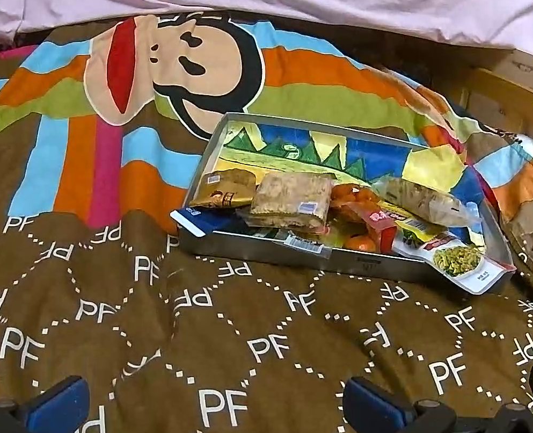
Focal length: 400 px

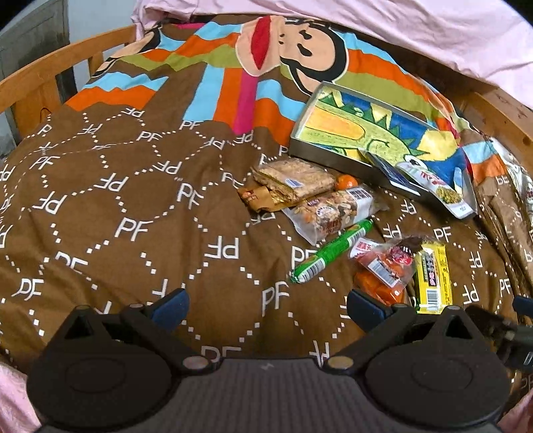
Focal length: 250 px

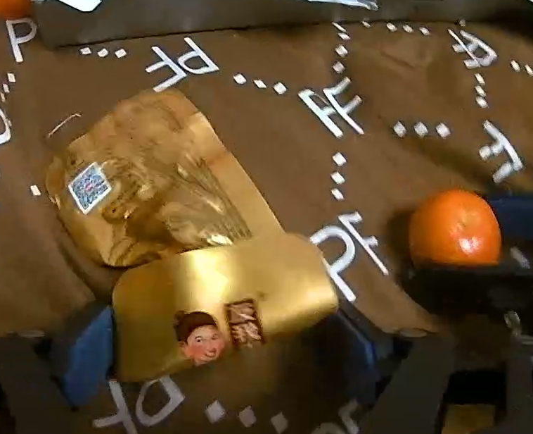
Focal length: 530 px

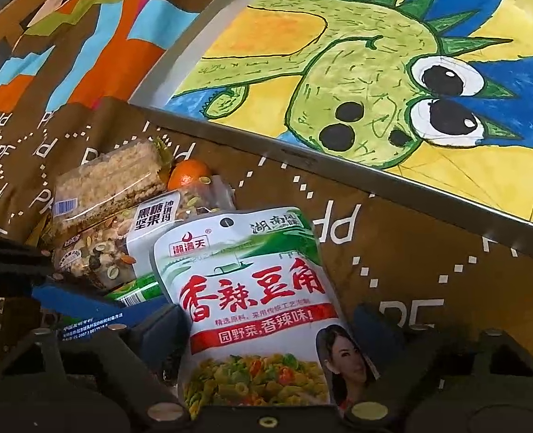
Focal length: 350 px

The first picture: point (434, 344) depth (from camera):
0.28 m
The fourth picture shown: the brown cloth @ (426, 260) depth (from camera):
0.15 m
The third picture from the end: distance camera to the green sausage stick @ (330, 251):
0.25 m
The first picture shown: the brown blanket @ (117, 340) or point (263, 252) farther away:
point (263, 252)
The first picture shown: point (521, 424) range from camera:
0.07 m
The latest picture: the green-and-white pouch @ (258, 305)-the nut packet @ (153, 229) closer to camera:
the green-and-white pouch
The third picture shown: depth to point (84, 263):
0.15 m
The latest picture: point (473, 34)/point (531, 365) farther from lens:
point (473, 34)
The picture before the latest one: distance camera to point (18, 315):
0.14 m
